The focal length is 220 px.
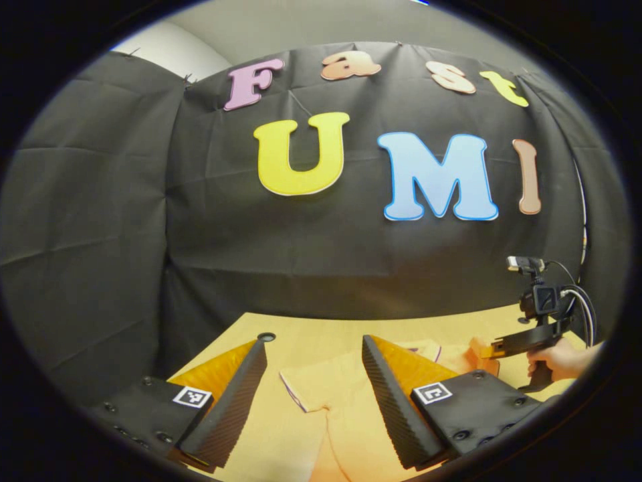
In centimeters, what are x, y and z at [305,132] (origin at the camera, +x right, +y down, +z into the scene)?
(-5.4, -46.4, 70.8)

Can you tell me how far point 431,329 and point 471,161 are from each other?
0.654 metres

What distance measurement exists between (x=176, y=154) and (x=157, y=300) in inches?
32.58

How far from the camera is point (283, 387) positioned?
35.7cm

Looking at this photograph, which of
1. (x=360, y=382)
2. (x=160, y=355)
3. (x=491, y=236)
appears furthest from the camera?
(x=160, y=355)

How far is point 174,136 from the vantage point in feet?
2.730

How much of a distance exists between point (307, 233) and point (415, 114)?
0.647 metres

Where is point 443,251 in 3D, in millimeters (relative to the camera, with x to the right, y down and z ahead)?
(398, 35, 612)

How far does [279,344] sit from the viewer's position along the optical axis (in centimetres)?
54.2

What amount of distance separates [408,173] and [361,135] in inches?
8.96

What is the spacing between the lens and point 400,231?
640 millimetres

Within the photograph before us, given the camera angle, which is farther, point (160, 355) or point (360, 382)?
point (160, 355)

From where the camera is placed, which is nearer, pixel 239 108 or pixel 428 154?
pixel 428 154

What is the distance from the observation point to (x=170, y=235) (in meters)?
0.825

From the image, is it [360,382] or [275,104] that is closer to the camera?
[360,382]

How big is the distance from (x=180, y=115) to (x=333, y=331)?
1446mm

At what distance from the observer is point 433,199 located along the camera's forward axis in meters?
0.605

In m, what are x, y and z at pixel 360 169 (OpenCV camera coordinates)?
(0.134, -0.272, 0.669)

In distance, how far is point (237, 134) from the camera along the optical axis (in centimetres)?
76.6

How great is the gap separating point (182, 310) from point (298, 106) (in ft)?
3.919

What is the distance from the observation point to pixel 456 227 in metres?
0.601

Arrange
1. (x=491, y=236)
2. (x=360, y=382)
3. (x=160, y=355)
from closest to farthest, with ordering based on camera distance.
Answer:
(x=360, y=382) < (x=491, y=236) < (x=160, y=355)

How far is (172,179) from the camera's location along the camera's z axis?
826 mm
